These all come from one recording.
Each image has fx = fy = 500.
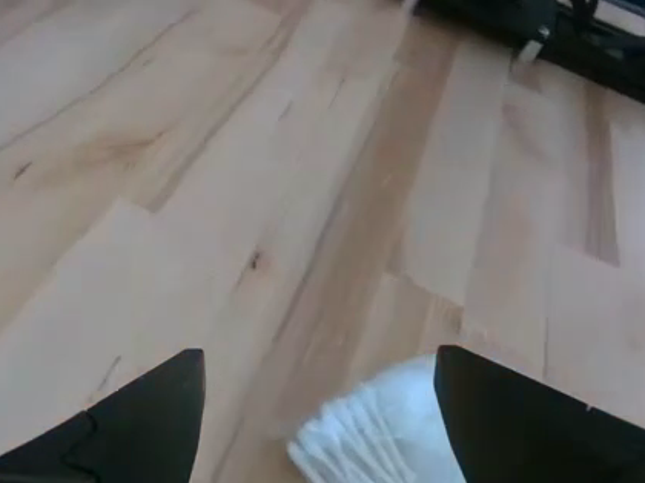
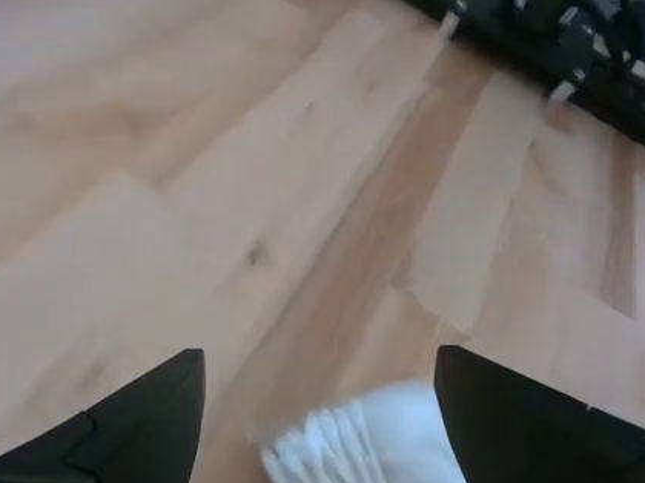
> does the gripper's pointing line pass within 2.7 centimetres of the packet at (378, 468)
no
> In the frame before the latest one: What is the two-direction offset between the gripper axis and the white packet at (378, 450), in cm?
I'd say 2.5 centimetres to the right and 6.4 centimetres down.
